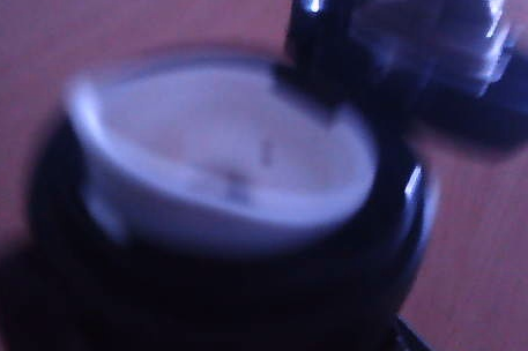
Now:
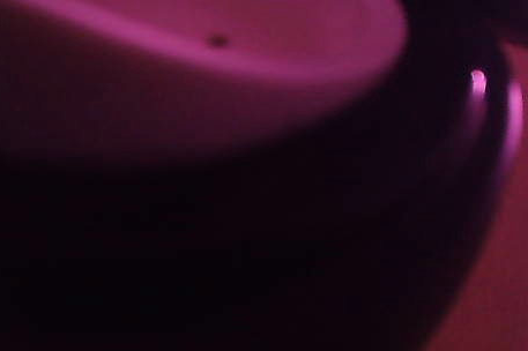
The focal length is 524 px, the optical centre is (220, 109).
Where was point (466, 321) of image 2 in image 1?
[449, 338]
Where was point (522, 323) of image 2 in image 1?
[499, 344]
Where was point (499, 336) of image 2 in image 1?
out of view
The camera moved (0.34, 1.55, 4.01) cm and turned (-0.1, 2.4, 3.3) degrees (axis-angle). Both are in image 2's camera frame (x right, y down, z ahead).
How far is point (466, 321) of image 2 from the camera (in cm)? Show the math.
In image 1: (449, 338)
Lens distortion: small
Without the rotation = (449, 338) rotated by (0.1, -2.4, -3.3) degrees = (436, 320)
Parallax in x = 436 - 466 = -30 px
Pixels from centre = 436 - 220 = 216 px
Depth = (focal length * move right - pixels from centre * move ahead) / parallax = (524 * 0.34 - 216 * 4.01) / (-30) = (178.16 - 866.16) / (-30) = -688 / (-30) = 22.9 cm
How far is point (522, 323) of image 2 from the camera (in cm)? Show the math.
In image 1: (499, 344)
Lens distortion: small
Without the rotation = (499, 344) rotated by (0.1, -2.4, -3.3) degrees = (484, 322)
Parallax in x = 484 - 522 = -38 px
Pixels from centre = 484 - 220 = 264 px
Depth = (focal length * move right - pixels from centre * move ahead) / parallax = (524 * 0.34 - 264 * 4.01) / (-38) = (178.16 - 1058.64) / (-38) = -880.48 / (-38) = 23.2 cm
